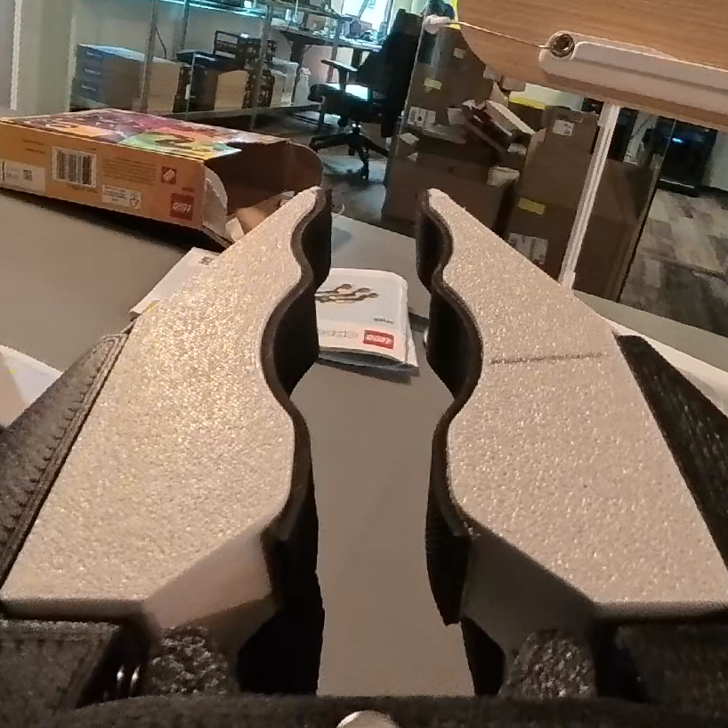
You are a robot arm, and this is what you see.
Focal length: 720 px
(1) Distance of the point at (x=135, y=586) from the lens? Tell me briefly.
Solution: About 7 cm.
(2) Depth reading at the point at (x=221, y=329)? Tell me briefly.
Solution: 10 cm from the camera.
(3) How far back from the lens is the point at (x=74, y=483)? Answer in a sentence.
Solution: Its depth is about 8 cm.
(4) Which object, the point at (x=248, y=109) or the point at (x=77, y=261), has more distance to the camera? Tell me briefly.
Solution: the point at (x=248, y=109)
